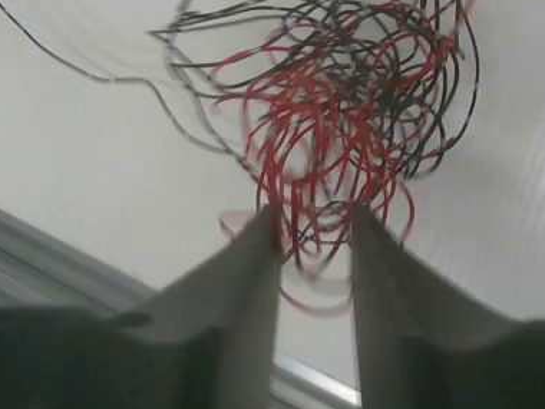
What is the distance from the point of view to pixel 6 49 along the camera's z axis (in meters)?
0.355

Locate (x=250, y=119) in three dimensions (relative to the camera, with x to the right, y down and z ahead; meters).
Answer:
(-0.011, -0.046, 0.300)

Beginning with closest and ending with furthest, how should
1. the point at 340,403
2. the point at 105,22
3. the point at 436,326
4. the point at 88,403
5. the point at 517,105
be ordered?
the point at 88,403
the point at 436,326
the point at 517,105
the point at 340,403
the point at 105,22

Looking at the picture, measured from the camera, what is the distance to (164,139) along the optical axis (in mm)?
321

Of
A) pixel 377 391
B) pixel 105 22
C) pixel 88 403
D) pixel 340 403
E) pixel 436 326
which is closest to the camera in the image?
pixel 88 403

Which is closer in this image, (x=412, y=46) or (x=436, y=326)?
(x=436, y=326)

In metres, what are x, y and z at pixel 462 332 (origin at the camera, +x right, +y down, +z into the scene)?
(0.024, 0.016, 0.069)

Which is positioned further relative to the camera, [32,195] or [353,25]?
[32,195]

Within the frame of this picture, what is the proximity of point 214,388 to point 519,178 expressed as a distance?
0.731ft

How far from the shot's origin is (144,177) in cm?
32.9

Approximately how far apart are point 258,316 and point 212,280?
0.020 metres

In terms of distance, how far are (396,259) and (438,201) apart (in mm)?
175

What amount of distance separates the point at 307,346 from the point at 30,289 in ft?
0.605

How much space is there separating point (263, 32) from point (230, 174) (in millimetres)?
78

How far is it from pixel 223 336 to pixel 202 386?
0.011 m

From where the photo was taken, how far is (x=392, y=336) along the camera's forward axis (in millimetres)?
81

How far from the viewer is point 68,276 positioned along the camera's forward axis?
14.17 inches

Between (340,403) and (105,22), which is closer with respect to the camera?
(340,403)

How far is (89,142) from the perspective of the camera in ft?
1.116

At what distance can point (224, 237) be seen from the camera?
316 mm

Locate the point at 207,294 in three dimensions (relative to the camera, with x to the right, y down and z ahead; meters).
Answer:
(-0.010, 0.013, 0.089)

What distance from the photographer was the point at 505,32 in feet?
0.809

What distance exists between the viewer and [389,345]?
0.083 metres
